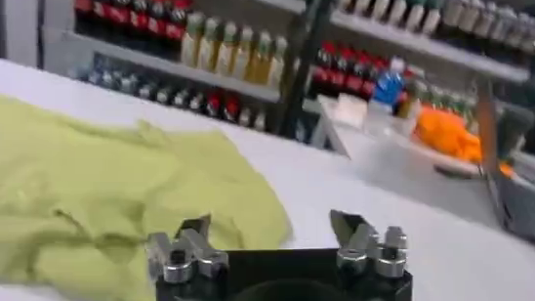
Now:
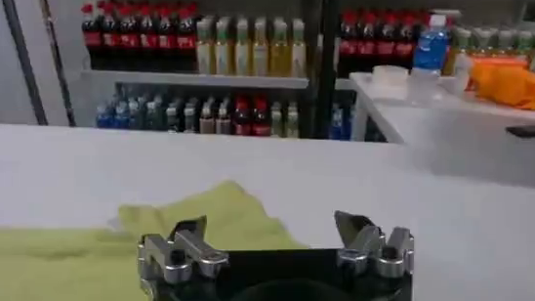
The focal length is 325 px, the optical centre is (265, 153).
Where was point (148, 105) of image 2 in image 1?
[123, 81]
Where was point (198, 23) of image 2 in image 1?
[189, 17]
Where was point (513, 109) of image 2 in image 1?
[445, 155]
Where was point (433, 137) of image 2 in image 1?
[374, 160]
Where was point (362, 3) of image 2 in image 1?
[343, 39]
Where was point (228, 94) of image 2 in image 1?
[203, 90]
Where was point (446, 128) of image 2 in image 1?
[387, 156]
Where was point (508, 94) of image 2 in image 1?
[444, 143]
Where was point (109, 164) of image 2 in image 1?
[83, 113]
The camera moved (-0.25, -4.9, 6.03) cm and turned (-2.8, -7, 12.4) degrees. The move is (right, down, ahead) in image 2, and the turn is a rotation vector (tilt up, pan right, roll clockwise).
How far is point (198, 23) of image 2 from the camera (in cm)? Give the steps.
In image 1: (189, 17)
Lens distortion: small
Corrected for the turn = (189, 17) rotated by (2.8, 7, -12.4) degrees = (200, 17)
Shift in y = 17 - 23 = -6 px, too small to triangulate
Depth by eye ≈ 120.6 cm
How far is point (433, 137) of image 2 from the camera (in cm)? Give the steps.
In image 1: (374, 160)
Lens distortion: small
Corrected for the turn = (374, 160) rotated by (2.8, 7, -12.4) degrees = (417, 115)
Shift in y = 115 - 137 = -22 px
Pixels from centre = 115 - 153 = -38 px
Depth = (focal length × move down - pixels from centre × move ahead) / shift = (325 × (-4.9) - (-38) × 6.03) / (-22) = (-1592.5 - (-229.14)) / (-22) = -1363.36 / (-22) = 62.0 cm
